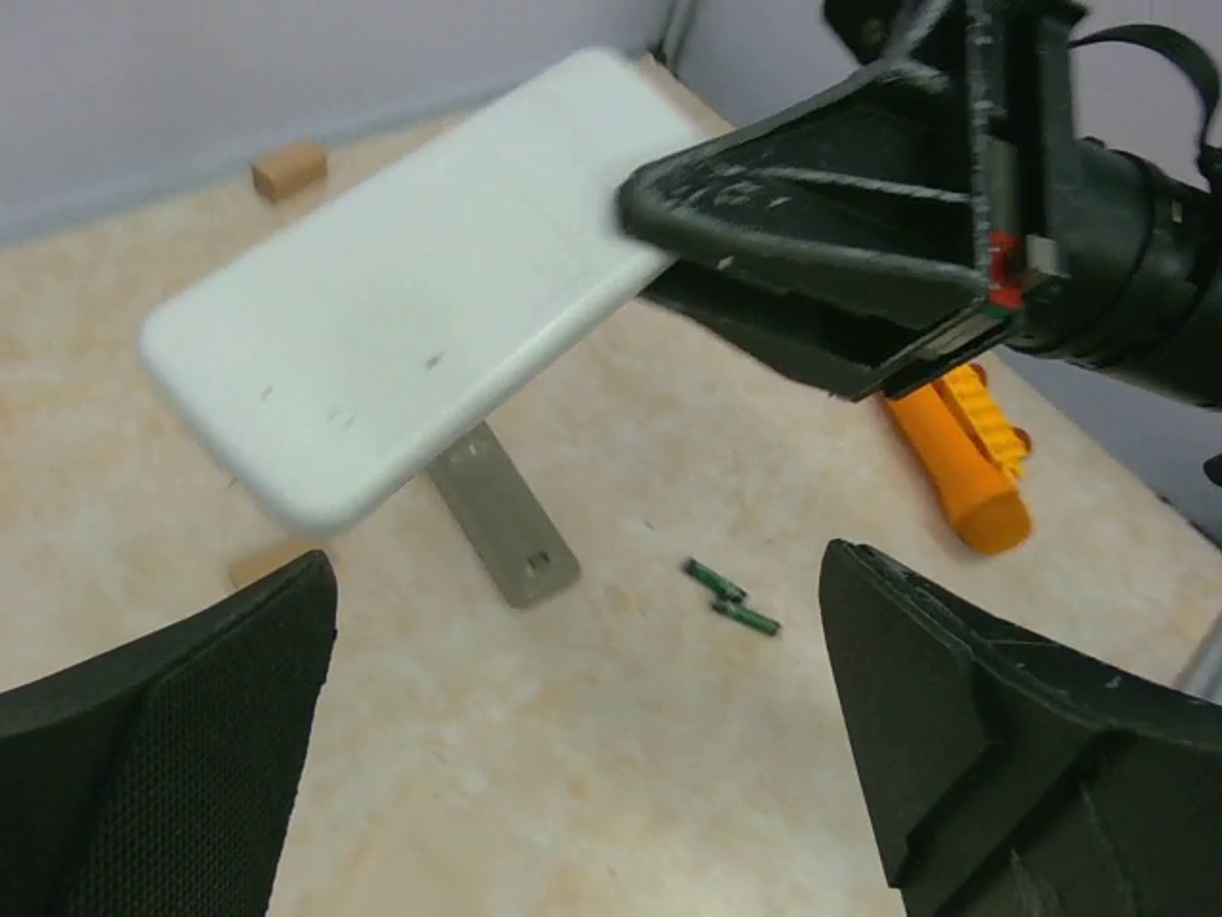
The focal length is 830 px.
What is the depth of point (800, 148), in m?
0.194
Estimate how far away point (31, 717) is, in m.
0.073
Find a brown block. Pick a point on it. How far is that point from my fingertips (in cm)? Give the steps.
Where the fingertips would meet: pixel (588, 566), depth: about 14.9 cm
Brown block: pixel (291, 167), depth: about 61.5 cm
Ahead = object depth - fingertip depth = 61.5 - 14.9 = 46.6 cm
Right of the fingertips: about -22.3 cm
Down from the fingertips: about -23.8 cm
Distance = sqrt(ahead^2 + right^2 + down^2) = sqrt(46.6^2 + (-22.3)^2 + (-23.8)^2) = 56.9 cm
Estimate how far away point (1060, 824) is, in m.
0.077
